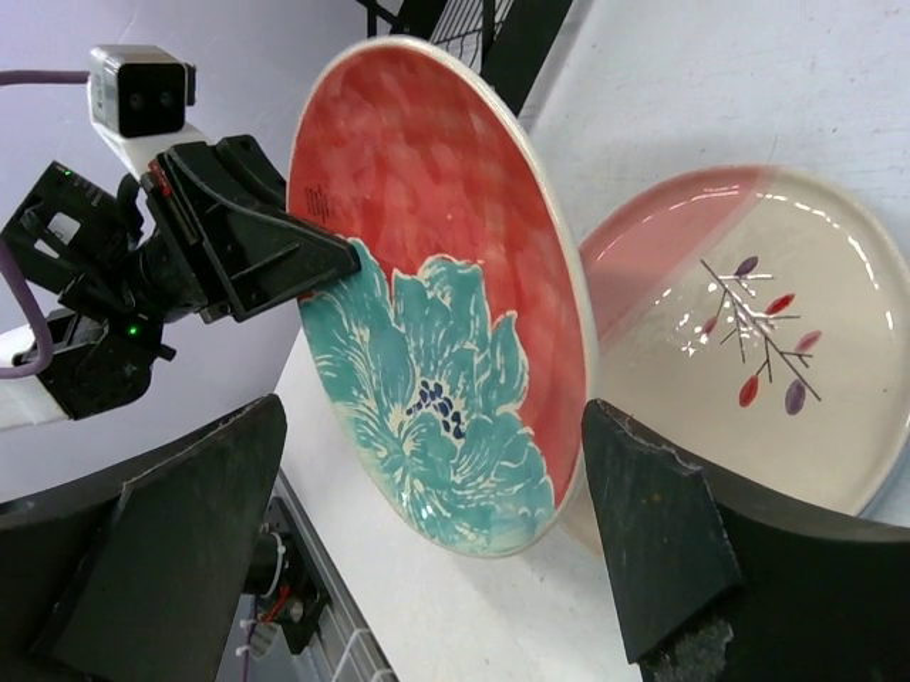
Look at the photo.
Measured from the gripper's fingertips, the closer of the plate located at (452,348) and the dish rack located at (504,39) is the plate.
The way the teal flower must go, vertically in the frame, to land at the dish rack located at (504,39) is up.
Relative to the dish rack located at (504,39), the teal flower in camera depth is closer.
